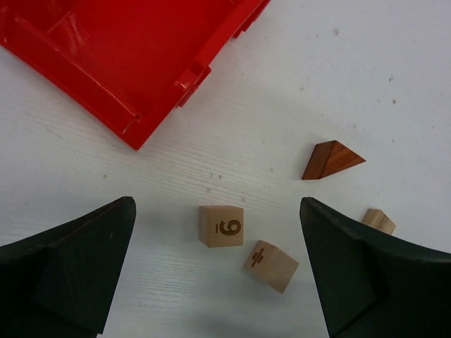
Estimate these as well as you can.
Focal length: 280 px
If this image were split down the middle into two tiles, which tile would hold the part of the red plastic bin at x=134, y=63, left or right?
Left
Which side of the image is free of the reddish-brown wedge at x=332, y=160, right or left?
Left
